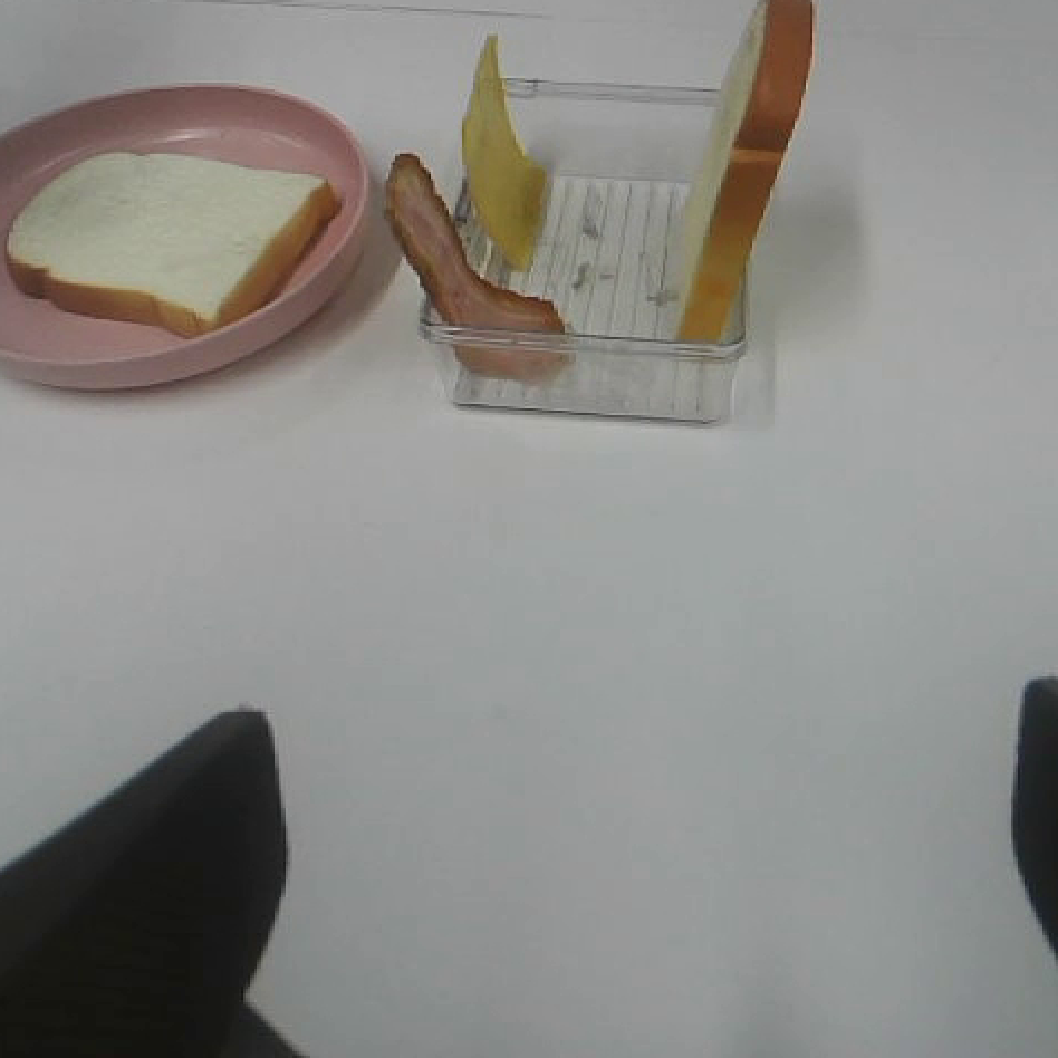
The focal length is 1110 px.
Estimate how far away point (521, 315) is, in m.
0.463
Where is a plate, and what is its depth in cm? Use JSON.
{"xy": [30, 338], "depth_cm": 50.4}
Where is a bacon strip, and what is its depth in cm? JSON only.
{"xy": [465, 300], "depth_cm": 45.8}
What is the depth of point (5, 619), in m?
0.415
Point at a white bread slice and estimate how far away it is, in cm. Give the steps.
Location: (177, 242)
Edge pixels: (15, 218), (295, 263)
Size in the image = √((295 − 15)² + (263 − 218)²) = 284 px
True size ≈ 13.7 cm
Distance = focal length × true size ÷ size in the image = 1110 × 13.7 ÷ 284 = 53.5 cm
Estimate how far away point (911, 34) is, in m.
0.686
